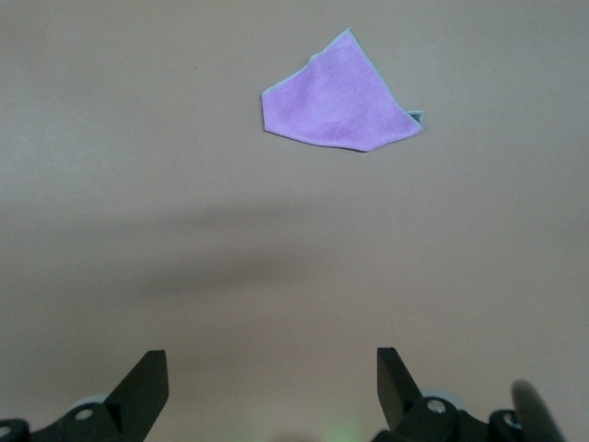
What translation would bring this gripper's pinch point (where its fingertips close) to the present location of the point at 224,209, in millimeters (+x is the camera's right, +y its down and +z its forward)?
(-110, -81, 427)

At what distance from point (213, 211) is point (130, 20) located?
0.317 m

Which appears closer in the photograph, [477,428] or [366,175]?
[477,428]

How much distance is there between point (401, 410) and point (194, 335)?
575 millimetres

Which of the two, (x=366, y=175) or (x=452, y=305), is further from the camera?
(x=452, y=305)

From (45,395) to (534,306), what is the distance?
89.5cm

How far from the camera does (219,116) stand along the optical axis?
0.565 metres

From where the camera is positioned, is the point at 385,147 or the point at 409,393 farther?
the point at 385,147

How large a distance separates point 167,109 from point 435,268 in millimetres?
516

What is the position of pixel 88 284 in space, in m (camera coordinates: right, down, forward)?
(-0.359, 0.106, 0.611)

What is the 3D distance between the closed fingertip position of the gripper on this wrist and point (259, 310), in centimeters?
47.1

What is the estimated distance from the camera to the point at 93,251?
0.601 m

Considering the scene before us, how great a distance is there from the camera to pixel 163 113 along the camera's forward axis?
56.4 centimetres

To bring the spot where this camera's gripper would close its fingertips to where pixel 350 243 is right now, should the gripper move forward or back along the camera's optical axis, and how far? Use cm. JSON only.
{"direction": "forward", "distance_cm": 43.7}

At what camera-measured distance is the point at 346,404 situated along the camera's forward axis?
65.6 cm

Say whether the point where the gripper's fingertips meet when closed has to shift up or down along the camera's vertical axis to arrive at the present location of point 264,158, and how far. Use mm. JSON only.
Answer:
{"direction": "up", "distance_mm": 163}

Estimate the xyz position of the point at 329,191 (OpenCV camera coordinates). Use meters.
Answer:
(0.054, -0.051, 0.586)

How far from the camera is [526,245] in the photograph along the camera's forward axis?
60.0cm

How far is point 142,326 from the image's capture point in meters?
0.625

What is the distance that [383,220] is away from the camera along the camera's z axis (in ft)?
1.949

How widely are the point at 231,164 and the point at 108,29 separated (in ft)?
0.908

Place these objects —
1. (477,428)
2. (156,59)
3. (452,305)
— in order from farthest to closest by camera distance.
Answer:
(452,305), (156,59), (477,428)

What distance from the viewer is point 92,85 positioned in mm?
557

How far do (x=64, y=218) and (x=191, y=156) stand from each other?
241mm

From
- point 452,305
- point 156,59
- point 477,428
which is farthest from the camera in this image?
point 452,305

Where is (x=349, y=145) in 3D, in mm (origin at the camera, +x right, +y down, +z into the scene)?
(84, -122, 570)

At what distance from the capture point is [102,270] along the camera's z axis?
23.91 inches
